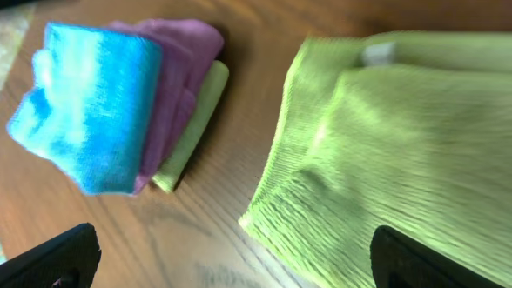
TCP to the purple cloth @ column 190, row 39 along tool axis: 202 mm
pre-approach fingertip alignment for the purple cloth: left by 38 mm, up by 50 mm
